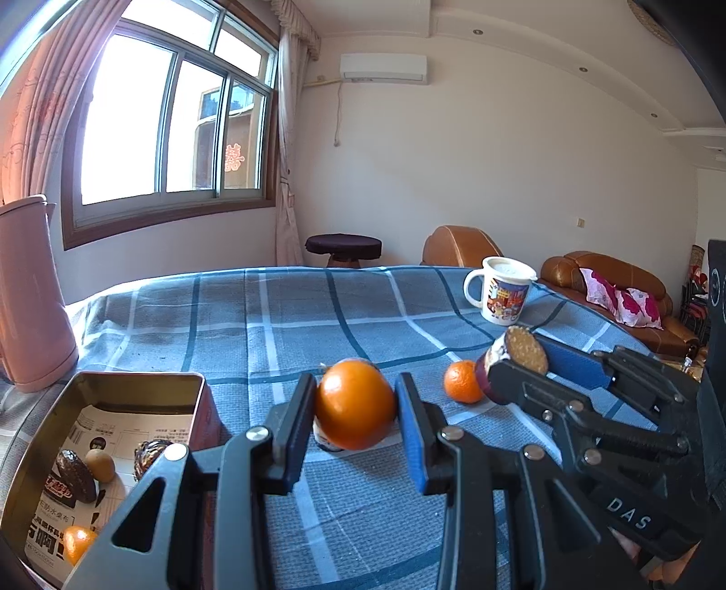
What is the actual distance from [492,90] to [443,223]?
148.0 cm

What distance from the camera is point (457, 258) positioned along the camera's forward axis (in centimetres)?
129.5

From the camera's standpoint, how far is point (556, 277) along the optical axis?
1992 mm

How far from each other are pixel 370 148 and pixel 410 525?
2597 millimetres

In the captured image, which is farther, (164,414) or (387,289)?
(387,289)

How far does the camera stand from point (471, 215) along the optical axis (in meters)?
2.248

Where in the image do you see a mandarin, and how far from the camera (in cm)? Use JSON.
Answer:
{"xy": [462, 382], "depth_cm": 24.2}

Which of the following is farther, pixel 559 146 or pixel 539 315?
pixel 559 146

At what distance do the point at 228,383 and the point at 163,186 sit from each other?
1380 millimetres

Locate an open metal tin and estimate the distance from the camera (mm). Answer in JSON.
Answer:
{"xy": [135, 386], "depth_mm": 180}

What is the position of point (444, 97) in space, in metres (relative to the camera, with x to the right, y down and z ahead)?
(0.812, -1.925, 1.861)

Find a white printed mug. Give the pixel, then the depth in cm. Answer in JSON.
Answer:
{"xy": [501, 295], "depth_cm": 40.7}

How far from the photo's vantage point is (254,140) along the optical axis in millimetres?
1871

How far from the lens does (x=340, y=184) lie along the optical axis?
2.349m

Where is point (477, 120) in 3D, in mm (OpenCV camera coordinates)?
(1101, -1717, 1888)

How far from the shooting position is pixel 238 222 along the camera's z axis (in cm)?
176.2

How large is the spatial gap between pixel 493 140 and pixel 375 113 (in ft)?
3.591

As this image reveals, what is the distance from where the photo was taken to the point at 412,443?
8.0cm

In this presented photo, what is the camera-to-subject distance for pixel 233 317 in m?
0.349

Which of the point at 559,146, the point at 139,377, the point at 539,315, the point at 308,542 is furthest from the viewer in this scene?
the point at 559,146

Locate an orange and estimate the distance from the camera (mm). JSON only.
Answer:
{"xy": [355, 410], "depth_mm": 100}

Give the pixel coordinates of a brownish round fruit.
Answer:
(100, 465)
